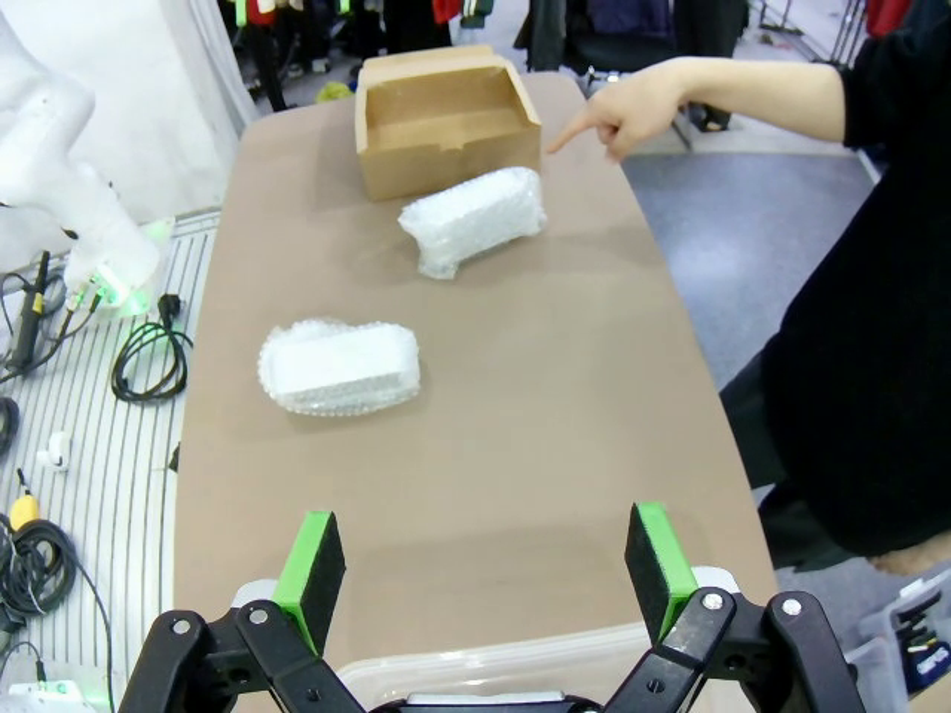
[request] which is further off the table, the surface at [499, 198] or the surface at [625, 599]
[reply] the surface at [499, 198]
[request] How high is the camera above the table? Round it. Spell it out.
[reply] fifty centimetres
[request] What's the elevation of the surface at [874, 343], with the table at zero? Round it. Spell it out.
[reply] eleven centimetres
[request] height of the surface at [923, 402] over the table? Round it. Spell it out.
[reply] thirteen centimetres
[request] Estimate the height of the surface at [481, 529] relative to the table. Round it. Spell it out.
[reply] zero centimetres
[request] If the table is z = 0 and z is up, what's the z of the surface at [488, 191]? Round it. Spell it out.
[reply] eight centimetres
